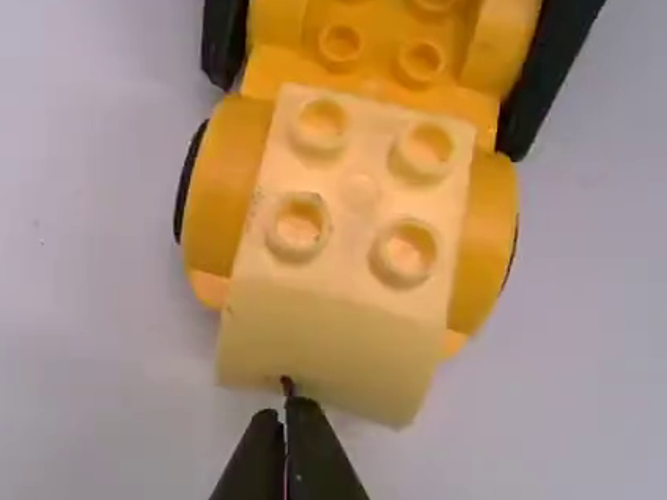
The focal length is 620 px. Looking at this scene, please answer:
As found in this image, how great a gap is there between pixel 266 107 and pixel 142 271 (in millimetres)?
46

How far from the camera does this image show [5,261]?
0.126 m

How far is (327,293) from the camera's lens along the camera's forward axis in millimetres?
92

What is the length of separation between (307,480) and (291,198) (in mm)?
41

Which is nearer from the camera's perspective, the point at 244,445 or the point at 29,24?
the point at 244,445

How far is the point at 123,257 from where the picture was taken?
0.424ft

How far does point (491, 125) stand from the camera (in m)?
0.121

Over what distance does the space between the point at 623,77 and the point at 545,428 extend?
0.284 feet

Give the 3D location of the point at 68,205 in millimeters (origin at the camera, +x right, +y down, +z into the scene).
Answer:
(-58, -10, 131)

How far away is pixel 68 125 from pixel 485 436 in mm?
113

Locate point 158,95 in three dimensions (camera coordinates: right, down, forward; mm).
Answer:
(-41, -36, 139)

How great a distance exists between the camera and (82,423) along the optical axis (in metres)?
0.121

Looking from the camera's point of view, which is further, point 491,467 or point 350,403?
point 491,467

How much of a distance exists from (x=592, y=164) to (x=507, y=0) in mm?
50

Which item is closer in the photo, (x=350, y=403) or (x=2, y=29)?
(x=350, y=403)

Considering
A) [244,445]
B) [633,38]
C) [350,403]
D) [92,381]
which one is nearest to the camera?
[244,445]

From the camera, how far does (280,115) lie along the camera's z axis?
0.320 feet

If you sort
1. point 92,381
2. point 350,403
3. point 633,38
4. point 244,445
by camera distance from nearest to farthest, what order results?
point 244,445, point 350,403, point 92,381, point 633,38

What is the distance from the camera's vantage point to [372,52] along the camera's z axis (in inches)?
4.76

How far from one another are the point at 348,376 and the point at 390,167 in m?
0.033

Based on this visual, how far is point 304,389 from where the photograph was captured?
103mm

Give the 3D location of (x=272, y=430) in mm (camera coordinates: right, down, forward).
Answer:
(-8, 24, 83)

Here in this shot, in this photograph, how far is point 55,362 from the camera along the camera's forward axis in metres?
0.123
